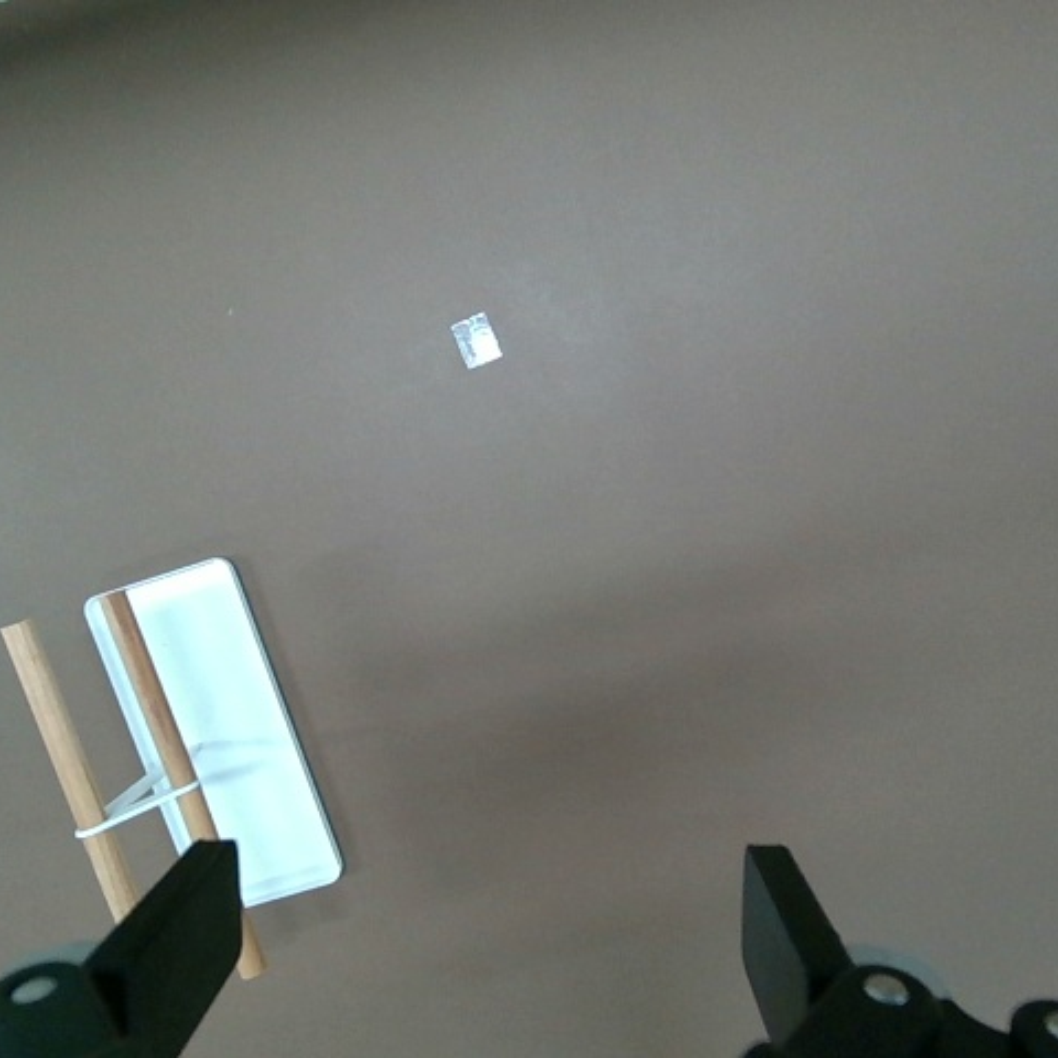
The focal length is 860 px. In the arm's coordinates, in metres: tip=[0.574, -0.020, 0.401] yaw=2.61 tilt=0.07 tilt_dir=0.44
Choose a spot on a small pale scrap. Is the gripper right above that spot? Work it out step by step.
Small pale scrap: at (477, 342)
Where the gripper would land: (558, 541)
Gap right in the image: about -0.050 m
Gap up in the image: about 0.131 m
Image right, in the arm's axes = (cos(yaw), sin(yaw)) = (cos(2.61), sin(2.61)) = (-0.862, 0.507)
Image up, in the arm's axes = (-sin(yaw), cos(yaw)) = (-0.507, -0.862)
Move = gap right * image right + gap up * image up = -0.050 * (-0.862, 0.507) + 0.131 * (-0.507, -0.862) = (-0.023, -0.138) m
Goal = tip + move = (0.574, -0.020) + (-0.023, -0.138) = (0.551, -0.158) m
Length of the move = sqrt((-0.023)^2 + (-0.138)^2) = 0.140 m
Lined up (within 0.02 m)? 0.140 >= 0.02, so no
